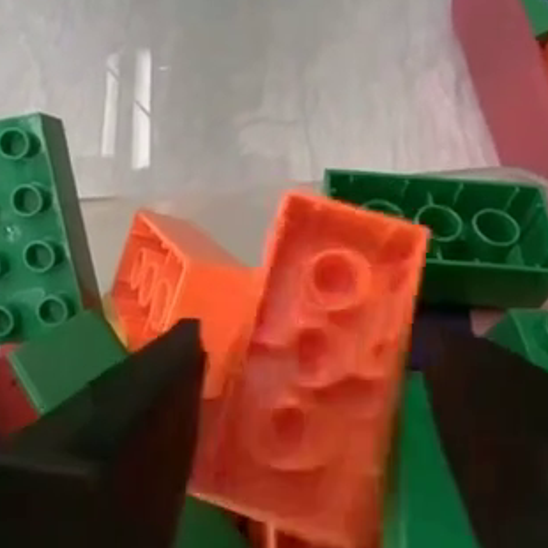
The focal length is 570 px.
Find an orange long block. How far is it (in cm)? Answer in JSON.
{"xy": [296, 439], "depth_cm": 10.3}
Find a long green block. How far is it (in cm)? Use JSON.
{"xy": [4, 156], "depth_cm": 14.6}
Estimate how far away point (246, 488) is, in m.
0.100
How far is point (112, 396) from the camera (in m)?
0.074
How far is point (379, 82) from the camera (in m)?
0.279
